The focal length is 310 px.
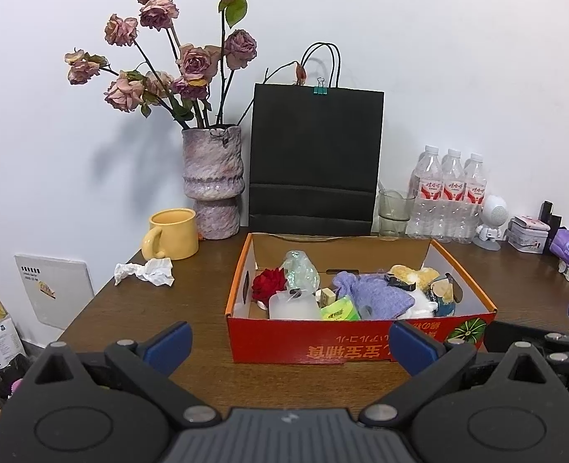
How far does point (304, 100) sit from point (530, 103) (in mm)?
627

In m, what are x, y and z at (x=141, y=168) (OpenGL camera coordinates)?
(-0.374, 0.169, -0.742)

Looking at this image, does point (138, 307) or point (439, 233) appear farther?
point (439, 233)

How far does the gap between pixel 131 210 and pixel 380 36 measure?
77.4cm

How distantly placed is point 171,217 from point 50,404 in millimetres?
603

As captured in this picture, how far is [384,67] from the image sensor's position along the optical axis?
610mm

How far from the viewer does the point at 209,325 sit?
40.4 cm

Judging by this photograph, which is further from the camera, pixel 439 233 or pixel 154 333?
pixel 439 233

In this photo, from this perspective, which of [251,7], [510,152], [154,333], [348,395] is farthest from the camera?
[510,152]

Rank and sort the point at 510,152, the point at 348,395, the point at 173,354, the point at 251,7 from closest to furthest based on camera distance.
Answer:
1. the point at 173,354
2. the point at 348,395
3. the point at 251,7
4. the point at 510,152

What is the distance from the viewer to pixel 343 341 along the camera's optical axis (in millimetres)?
319

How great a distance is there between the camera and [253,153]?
23.38 inches

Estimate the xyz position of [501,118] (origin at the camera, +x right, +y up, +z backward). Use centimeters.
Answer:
(55.4, 30.1, -61.3)

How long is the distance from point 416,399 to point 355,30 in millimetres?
732

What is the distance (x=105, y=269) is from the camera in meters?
0.865

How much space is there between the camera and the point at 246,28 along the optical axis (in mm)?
598

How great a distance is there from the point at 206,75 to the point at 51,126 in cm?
62.6

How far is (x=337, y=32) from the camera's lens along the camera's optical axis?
0.589m

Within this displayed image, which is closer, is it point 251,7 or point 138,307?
point 138,307

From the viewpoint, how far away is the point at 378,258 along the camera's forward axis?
1.739 feet

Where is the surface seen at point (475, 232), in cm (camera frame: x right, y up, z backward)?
(49.7, 0.3, -70.0)

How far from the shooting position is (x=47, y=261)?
869 mm

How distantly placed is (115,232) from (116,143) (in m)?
0.261
